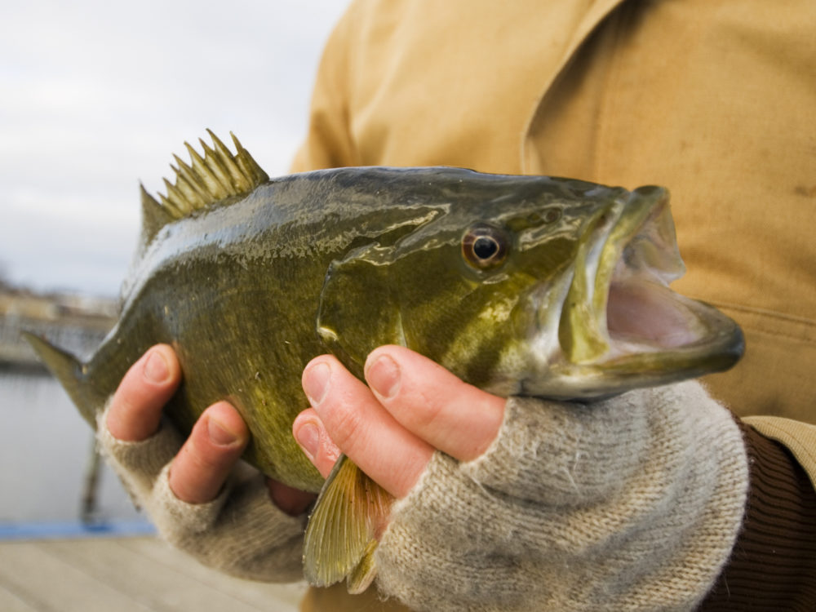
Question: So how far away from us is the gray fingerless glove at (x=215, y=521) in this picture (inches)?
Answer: 20.5 inches

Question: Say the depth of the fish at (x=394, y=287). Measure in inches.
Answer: 15.0 inches

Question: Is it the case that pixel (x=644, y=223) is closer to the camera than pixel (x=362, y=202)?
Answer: yes

